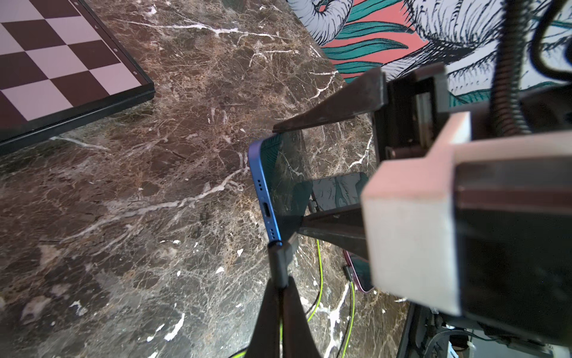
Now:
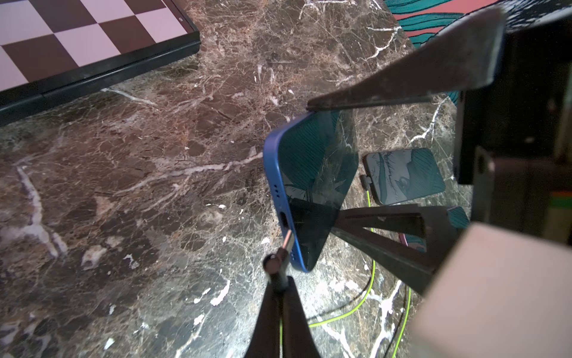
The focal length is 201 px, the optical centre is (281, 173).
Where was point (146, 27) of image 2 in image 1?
[100, 81]
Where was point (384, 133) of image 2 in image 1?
[327, 161]
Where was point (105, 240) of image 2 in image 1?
[49, 290]
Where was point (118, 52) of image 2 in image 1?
[70, 105]
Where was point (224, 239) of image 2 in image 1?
[179, 273]
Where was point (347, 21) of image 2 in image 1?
[292, 68]
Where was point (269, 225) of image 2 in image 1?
[223, 254]
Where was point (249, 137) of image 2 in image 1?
[203, 174]
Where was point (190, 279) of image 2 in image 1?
[143, 317]
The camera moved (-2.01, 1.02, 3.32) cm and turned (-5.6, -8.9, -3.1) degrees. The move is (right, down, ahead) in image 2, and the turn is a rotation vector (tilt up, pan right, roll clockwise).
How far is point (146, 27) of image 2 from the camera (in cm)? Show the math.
In image 1: (100, 81)
Lens distortion: small, but non-square pixels can throw off triangulation
Depth by eye ≈ 18.9 cm
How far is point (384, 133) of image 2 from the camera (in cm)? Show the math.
In image 1: (327, 161)
Lens distortion: small
With the camera's turn undone = (327, 161) rotated by (5.6, 8.9, 3.1) degrees = (363, 144)
Parallax in x = 363 - 384 = -21 px
Pixels from centre = 363 - 281 = 82 px
Depth = (focal length * move right - pixels from centre * move ahead) / parallax = (201 * (-2.01) - 82 * 3.32) / (-21) = (-404.01 - 272.24) / (-21) = -676.25 / (-21) = 32.2 cm
